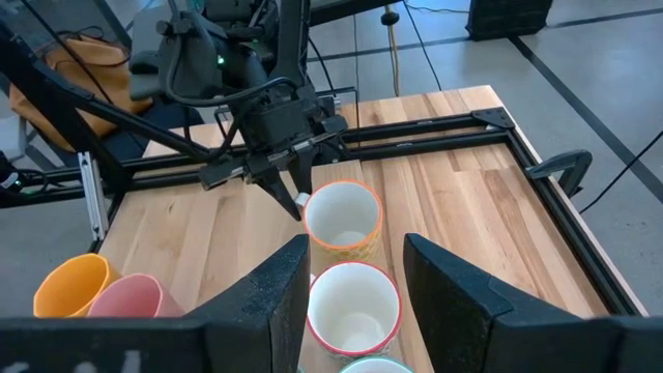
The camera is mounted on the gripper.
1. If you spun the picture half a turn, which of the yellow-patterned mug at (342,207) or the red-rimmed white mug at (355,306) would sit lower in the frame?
the yellow-patterned mug
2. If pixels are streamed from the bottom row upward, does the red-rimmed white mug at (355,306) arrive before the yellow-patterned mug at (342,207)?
yes
